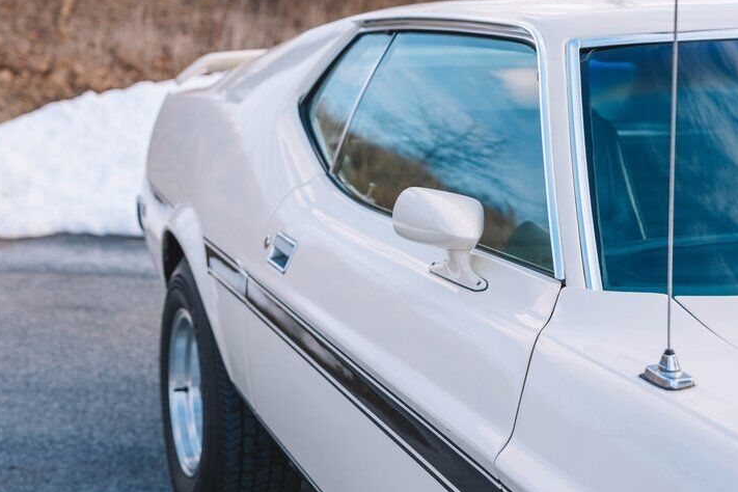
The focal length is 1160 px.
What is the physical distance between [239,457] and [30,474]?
0.97 m

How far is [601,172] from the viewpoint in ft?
6.67

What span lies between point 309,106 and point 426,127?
607 millimetres

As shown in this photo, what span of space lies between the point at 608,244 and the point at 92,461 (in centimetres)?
243

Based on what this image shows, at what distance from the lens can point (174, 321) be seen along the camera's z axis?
3.59 m

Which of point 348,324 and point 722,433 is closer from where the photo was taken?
point 722,433

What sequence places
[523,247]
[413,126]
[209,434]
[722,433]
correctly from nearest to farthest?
[722,433]
[523,247]
[413,126]
[209,434]

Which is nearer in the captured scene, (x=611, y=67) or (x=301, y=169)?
(x=611, y=67)

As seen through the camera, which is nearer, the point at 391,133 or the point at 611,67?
the point at 611,67

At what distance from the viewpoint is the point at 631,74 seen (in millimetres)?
2184

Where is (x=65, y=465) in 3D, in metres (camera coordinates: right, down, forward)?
(-1.00, 0.73, 3.80)

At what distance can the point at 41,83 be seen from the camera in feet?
35.5

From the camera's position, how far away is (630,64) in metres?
2.19

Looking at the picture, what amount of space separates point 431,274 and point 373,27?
1.15m

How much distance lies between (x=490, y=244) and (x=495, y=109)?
0.41 metres

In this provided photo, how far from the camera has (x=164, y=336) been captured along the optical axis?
12.0ft

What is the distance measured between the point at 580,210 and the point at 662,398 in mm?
478

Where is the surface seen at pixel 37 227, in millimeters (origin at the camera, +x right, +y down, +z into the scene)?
(-2041, -112, 7044)

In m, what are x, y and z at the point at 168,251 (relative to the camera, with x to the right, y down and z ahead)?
(-0.66, 0.02, 3.76)

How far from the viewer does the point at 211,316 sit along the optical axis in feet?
10.5

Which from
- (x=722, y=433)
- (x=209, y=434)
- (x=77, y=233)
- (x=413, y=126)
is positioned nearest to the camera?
(x=722, y=433)

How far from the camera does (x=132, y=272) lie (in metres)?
6.27

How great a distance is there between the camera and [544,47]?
2205 millimetres
